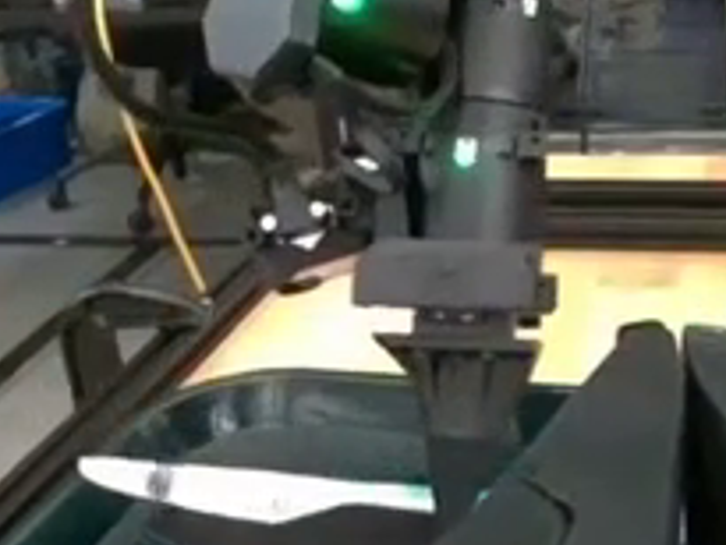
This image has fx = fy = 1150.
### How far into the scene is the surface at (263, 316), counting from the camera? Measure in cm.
68.1

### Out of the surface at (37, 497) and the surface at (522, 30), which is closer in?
surface at (522, 30)

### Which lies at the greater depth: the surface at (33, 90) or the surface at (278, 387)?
surface at (33, 90)

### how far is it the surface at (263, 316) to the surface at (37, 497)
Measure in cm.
20.3

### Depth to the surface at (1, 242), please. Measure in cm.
339.0

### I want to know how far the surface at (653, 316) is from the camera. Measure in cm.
61.8

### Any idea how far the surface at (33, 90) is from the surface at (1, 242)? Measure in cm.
54.6

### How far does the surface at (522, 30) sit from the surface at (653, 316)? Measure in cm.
25.5

